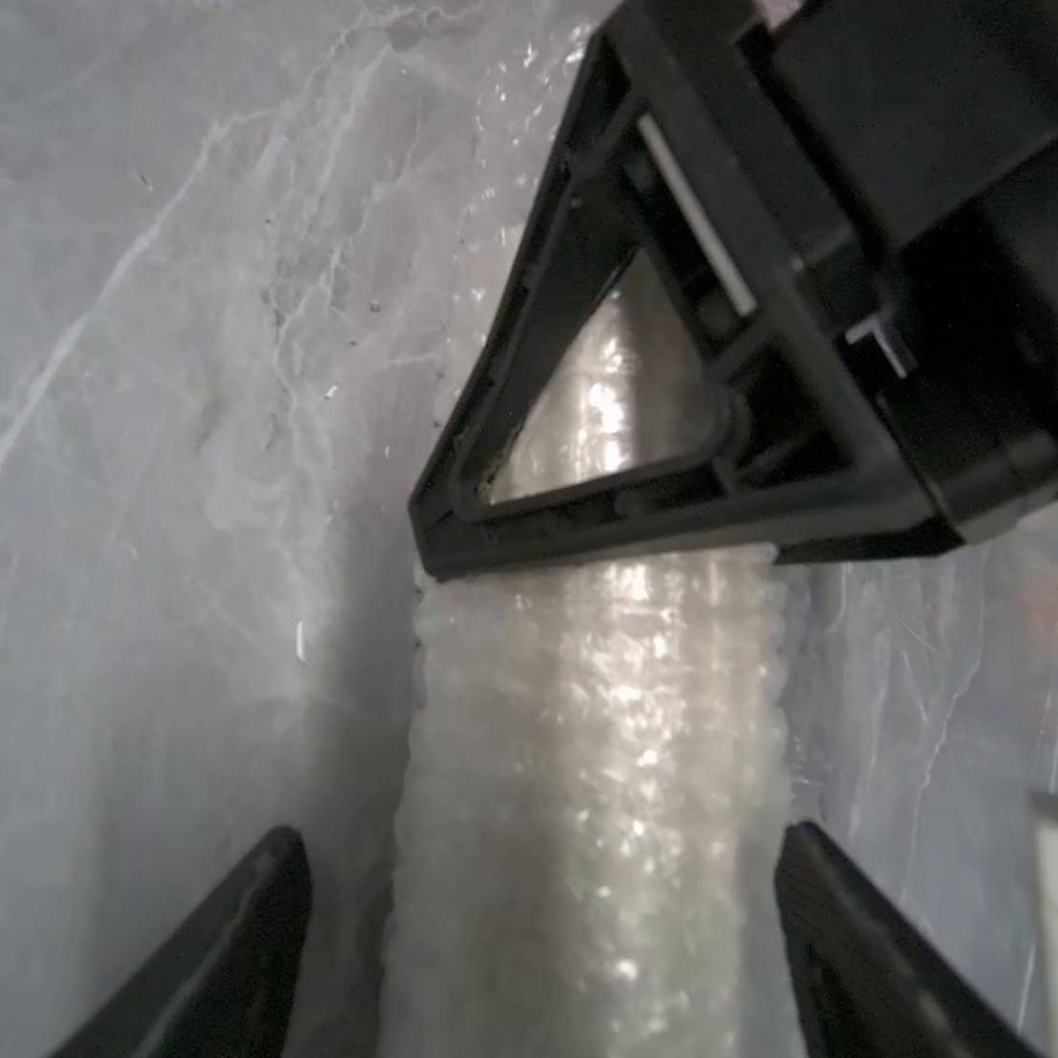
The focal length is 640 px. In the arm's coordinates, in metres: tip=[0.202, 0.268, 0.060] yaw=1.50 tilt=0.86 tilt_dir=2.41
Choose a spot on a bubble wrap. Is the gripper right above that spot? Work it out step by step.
Bubble wrap: at (602, 690)
Going straight down, the gripper lands at: (505, 848)
Gap right in the image ≈ 0.010 m
Gap up in the image ≈ 0.023 m
Image right, in the arm's axes = (cos(yaw), sin(yaw)) = (cos(1.50), sin(1.50)) = (0.071, 0.997)
Image up, in the arm's axes = (-sin(yaw), cos(yaw)) = (-0.997, 0.071)
Move = gap right × image right + gap up × image up = 0.010 × (0.071, 0.997) + 0.023 × (-0.997, 0.071) = (-0.022, 0.012) m
Goal = tip + move = (0.202, 0.268) + (-0.022, 0.012) = (0.180, 0.280) m
Length of the move = √((-0.022)² + 0.012²) = 0.025 m
Lined up (within 0.02 m)? 0.025 ≥ 0.02, so no
